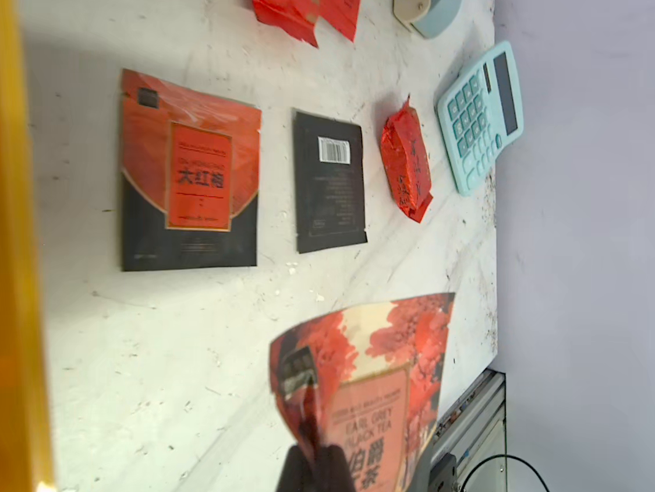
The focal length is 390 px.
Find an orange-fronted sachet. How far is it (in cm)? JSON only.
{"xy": [189, 173], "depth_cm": 20.5}
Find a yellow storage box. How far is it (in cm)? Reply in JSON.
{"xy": [13, 204], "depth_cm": 10.0}
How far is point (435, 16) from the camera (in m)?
0.338
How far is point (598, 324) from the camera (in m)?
0.542
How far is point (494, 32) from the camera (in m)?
0.552
